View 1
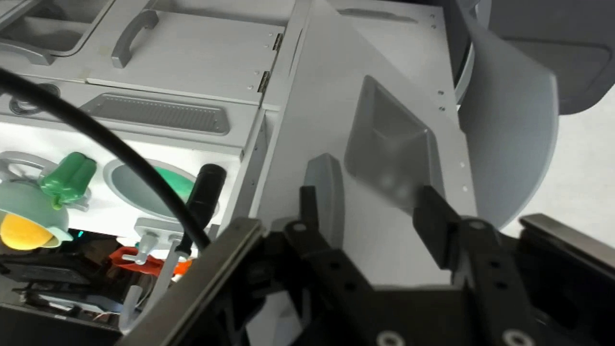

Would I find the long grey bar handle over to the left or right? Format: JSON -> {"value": "left"}
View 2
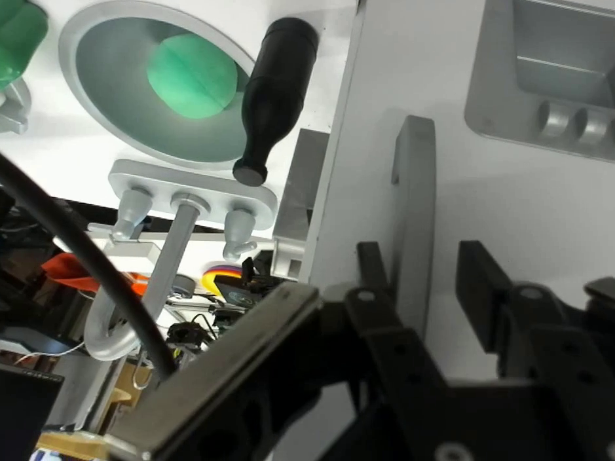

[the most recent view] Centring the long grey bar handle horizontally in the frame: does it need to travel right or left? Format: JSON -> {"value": "left"}
